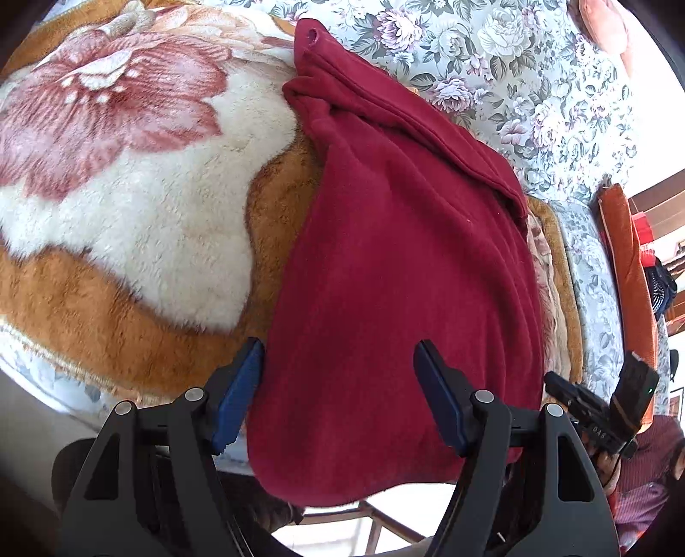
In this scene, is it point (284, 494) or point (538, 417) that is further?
point (284, 494)

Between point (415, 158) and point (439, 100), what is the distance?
0.883ft

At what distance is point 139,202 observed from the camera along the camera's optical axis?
103 mm

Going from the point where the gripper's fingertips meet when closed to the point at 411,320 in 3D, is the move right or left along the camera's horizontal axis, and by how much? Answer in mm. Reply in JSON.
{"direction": "right", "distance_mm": 46}

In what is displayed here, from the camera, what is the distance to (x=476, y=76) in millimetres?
314

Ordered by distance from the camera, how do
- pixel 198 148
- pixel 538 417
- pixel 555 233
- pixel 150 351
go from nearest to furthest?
pixel 538 417 → pixel 150 351 → pixel 198 148 → pixel 555 233

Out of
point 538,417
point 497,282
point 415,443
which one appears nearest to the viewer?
point 538,417

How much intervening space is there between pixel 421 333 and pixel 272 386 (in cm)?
10.0

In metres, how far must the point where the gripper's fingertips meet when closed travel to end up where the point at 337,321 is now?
0.01

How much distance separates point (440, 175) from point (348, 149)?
0.14 meters

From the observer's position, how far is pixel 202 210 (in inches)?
4.76

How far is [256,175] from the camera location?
144 mm

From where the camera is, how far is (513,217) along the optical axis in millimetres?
309

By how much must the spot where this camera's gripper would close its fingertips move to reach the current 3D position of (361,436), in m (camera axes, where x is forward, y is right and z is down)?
(0.002, 0.013, 0.055)

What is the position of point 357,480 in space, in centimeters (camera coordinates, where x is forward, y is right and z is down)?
(12.8, 1.1, 12.3)

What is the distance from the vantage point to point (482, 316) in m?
0.20

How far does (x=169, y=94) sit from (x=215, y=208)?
0.11 meters

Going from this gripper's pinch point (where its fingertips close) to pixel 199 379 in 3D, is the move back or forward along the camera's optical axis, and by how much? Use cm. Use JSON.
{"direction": "back", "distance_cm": 2.5}

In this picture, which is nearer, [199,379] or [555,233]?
[199,379]

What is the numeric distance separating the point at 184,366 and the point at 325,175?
0.12 meters

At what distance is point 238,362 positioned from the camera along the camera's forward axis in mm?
93

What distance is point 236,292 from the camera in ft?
0.40

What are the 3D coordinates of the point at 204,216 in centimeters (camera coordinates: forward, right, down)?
(12.1, -6.9, -3.3)

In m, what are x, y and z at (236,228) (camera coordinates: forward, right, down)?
(0.130, -0.054, -0.027)

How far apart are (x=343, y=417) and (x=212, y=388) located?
78 millimetres

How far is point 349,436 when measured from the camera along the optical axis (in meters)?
0.13

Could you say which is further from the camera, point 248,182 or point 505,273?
point 505,273
